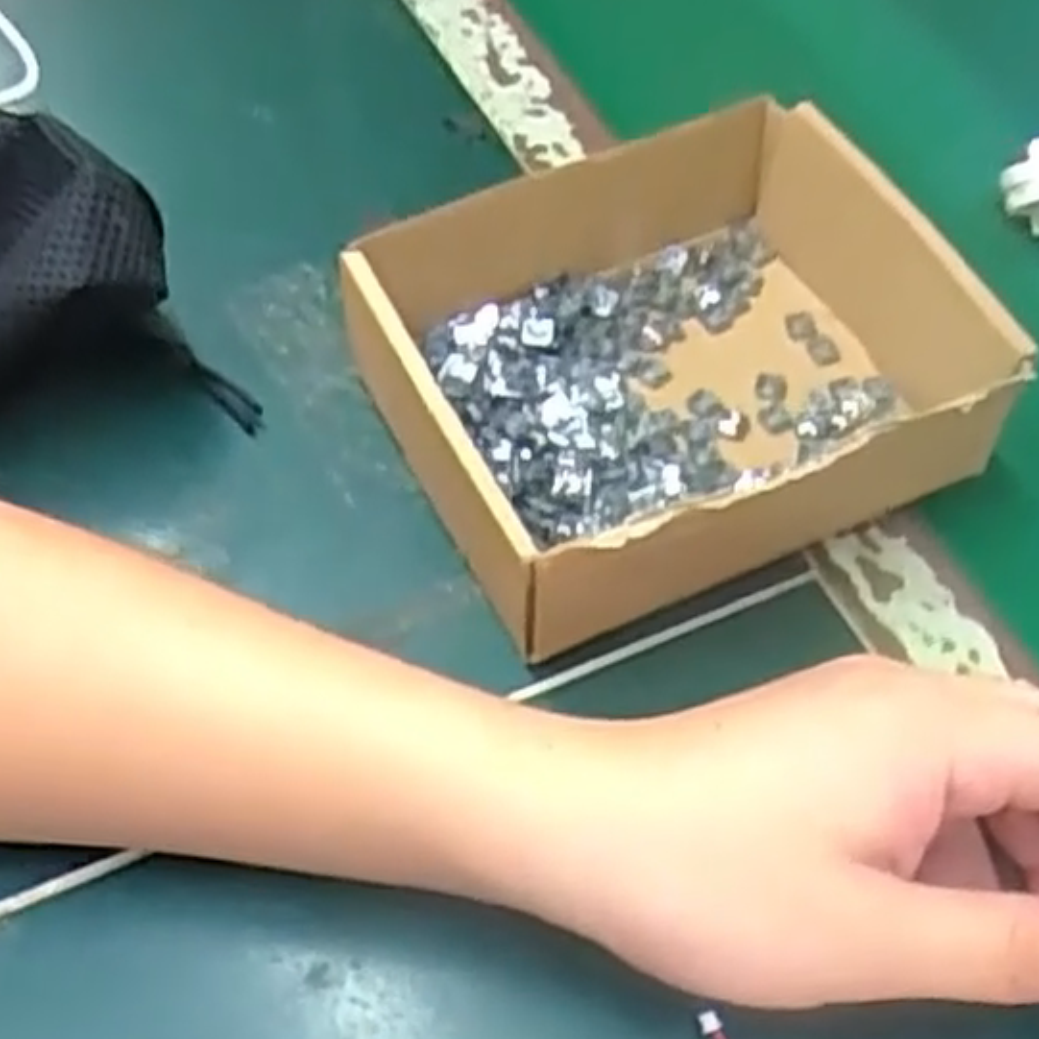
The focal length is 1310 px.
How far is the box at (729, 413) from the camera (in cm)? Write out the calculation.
Edges: (410, 466), (944, 238)
Actual span ≈ 18.6 cm
Apparent span = √((944 − 410)² + (466 − 238)²) = 581 px
Distance = focal length × actual span / apparent span = 1310 × 18.6 / 581 = 41.9 cm
